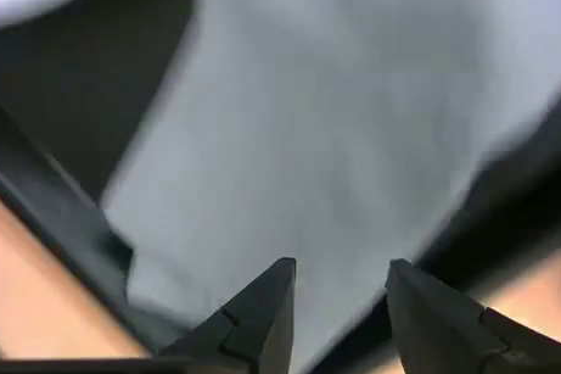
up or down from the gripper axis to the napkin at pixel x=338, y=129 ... up
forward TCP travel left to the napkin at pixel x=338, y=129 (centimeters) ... 6
